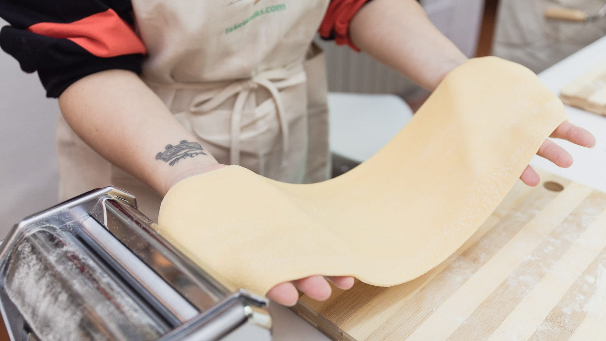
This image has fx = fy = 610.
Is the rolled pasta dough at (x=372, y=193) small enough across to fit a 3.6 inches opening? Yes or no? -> No
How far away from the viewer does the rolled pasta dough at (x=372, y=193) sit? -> Looks like 72.7 centimeters.
